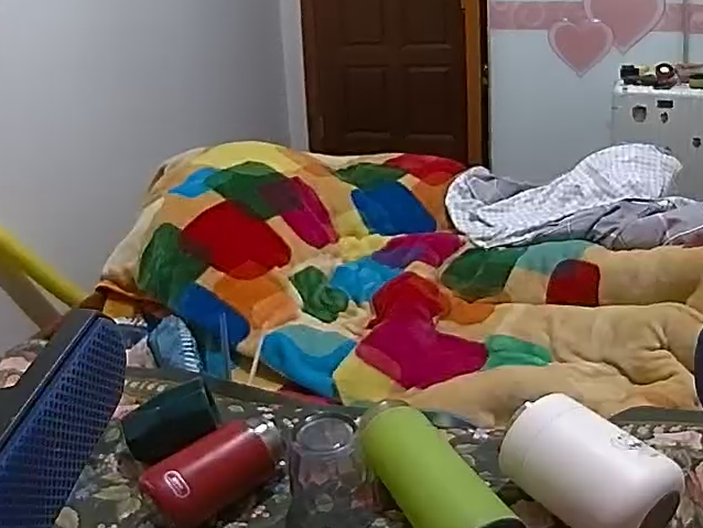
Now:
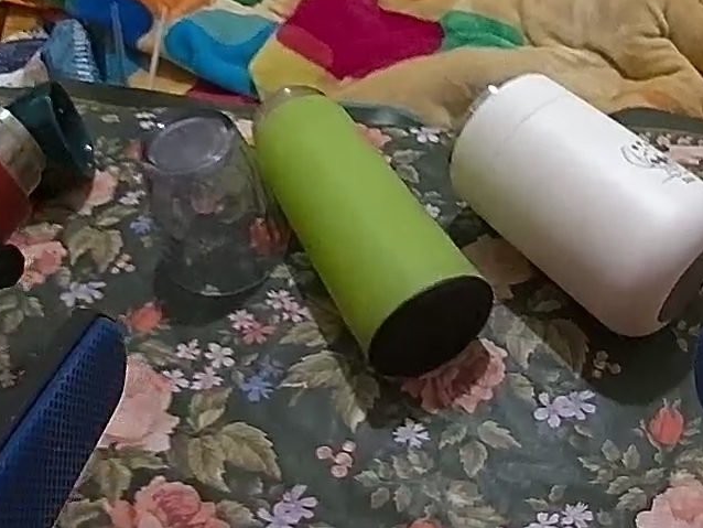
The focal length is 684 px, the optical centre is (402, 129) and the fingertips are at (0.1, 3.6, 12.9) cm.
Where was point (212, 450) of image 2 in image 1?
out of view
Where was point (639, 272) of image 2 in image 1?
[620, 514]
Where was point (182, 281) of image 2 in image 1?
[307, 526]
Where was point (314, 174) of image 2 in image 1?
[405, 458]
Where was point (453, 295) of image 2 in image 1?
out of view
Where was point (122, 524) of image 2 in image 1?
out of view
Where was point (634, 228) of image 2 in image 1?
[617, 488]
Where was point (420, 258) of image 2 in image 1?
[480, 508]
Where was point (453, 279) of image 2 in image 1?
[502, 520]
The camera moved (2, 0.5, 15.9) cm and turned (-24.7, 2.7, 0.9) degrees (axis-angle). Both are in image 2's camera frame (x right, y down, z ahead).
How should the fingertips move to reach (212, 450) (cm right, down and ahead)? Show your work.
Match in image 1: out of view, so can't triangulate
Depth ≈ 28.9 cm
Right of the camera ≈ -9.0 cm
Down from the camera ≈ 15.2 cm
Offset = (right, down, depth) − fingertips = (-9.0, 15.2, 28.9) − (0.1, 3.6, 12.9) = (-9.1, 11.6, 16.0) cm
Between the fingers? no
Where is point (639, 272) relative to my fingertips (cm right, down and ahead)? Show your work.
Match in image 1: (620, 514)
Lens distortion: too large to triangulate
Depth ≈ 27.9 cm
Right of the camera ≈ 10.3 cm
Down from the camera ≈ 6.2 cm
Offset = (right, down, depth) − fingertips = (10.3, 6.2, 27.9) − (0.1, 3.6, 12.9) = (10.2, 2.6, 15.0) cm
Between the fingers? no
